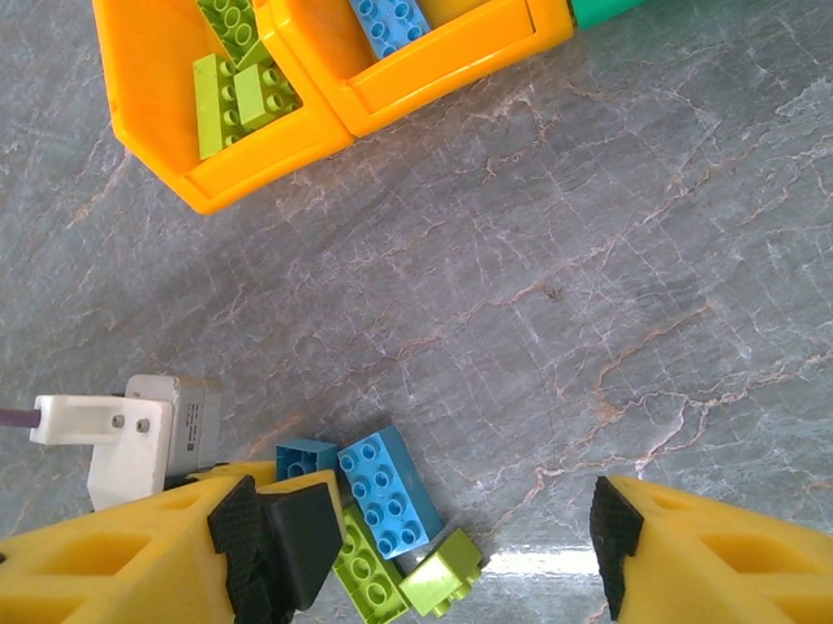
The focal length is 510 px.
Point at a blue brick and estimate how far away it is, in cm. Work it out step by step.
Location: (404, 520)
Opposite edges: (364, 440), (416, 548)
Size in the image = √((416 − 364)² + (548 − 440)²) = 120 px
Real size ≈ 6.2 cm
Distance from the camera = focal length × real size ÷ size in the image = 510 × 6.2 ÷ 120 = 26.4 cm
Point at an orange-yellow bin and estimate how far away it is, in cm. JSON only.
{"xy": [151, 39], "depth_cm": 31.1}
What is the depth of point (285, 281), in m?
0.330
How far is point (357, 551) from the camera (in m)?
0.296
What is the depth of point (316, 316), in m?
0.319
